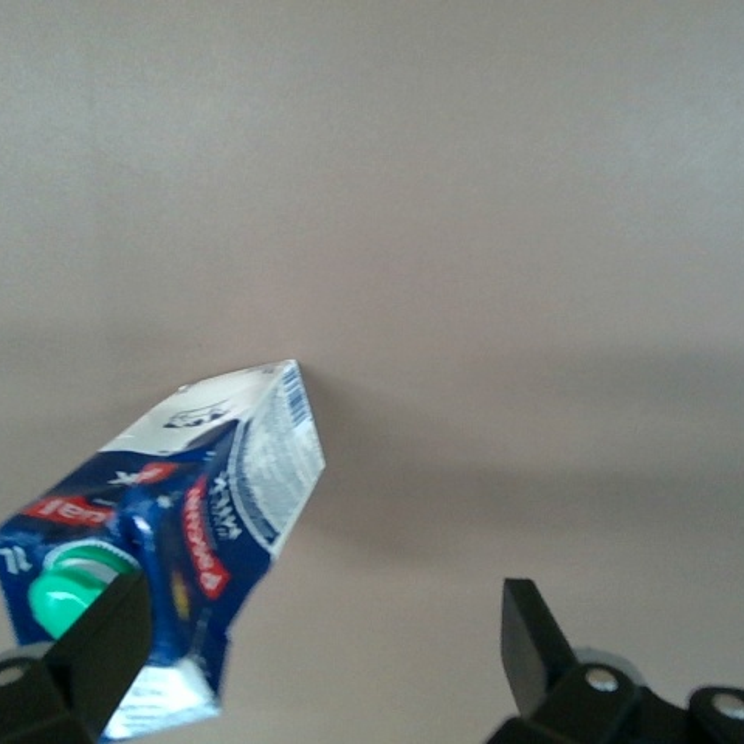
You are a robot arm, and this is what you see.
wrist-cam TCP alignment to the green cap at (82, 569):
left 74 mm / up 1 mm
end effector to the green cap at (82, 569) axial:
12 mm
